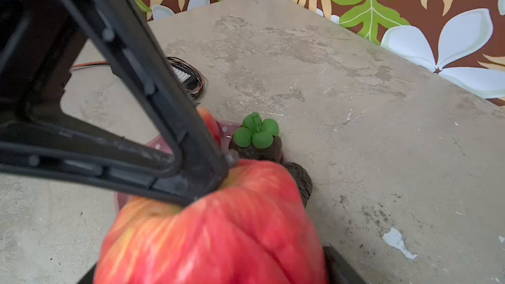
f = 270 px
Query: For which would a laser rangefinder at the camera measure a longer light flight time: the red apple at x=208, y=266 or the green-topped mangosteen at x=256, y=133?
[1] the green-topped mangosteen [2] the red apple
Result: [1] the green-topped mangosteen
Query: Suppose a radar at the camera lens pinged once. Would the echo off the green-topped mangosteen at x=256, y=133 arrive after the echo off the red apple at x=208, y=266?
[1] no [2] yes
Result: [2] yes
